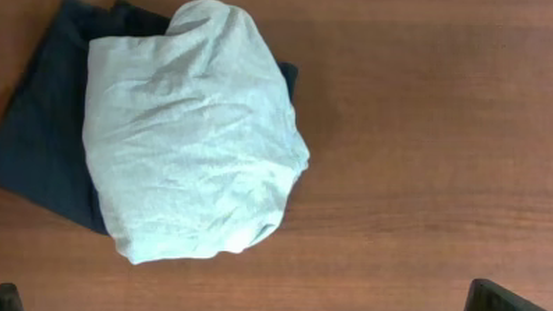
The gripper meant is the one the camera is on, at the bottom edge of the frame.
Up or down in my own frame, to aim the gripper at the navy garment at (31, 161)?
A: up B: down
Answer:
B
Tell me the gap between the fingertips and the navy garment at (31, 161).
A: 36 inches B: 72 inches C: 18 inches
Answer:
C
